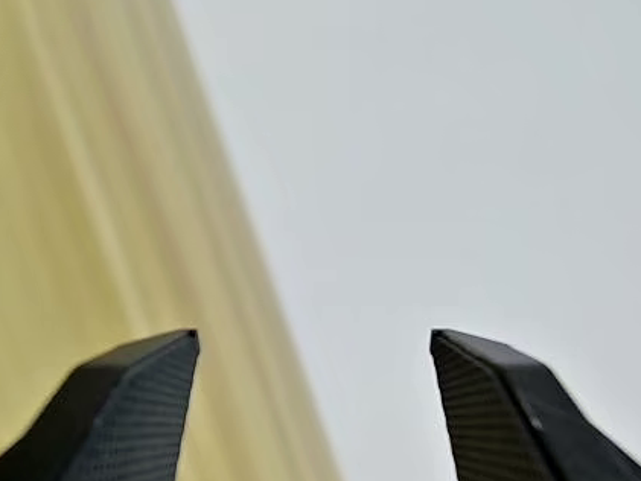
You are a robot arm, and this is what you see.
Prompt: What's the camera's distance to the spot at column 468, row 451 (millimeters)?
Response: 78 mm

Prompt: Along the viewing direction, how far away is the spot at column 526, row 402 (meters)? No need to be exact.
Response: 0.06 m

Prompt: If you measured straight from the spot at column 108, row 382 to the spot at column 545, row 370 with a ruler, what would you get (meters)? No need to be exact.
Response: 0.06 m

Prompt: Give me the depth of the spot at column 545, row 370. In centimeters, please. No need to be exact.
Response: 7 cm

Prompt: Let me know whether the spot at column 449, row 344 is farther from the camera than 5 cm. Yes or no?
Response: Yes

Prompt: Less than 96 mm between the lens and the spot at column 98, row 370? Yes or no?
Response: Yes

